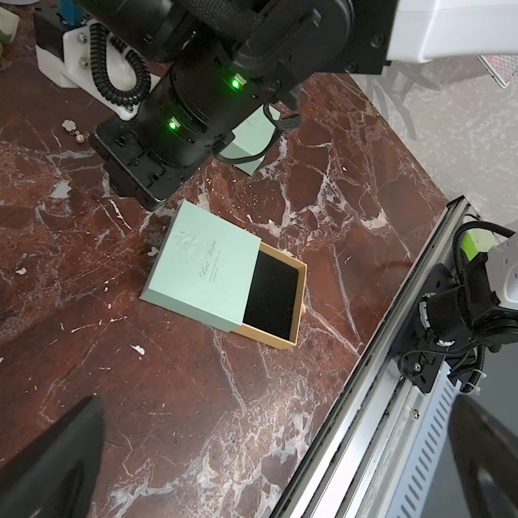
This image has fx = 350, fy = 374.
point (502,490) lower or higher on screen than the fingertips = lower
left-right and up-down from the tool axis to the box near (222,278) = left: 52 mm and down: 111 mm
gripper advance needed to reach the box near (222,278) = 211 mm
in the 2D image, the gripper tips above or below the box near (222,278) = below
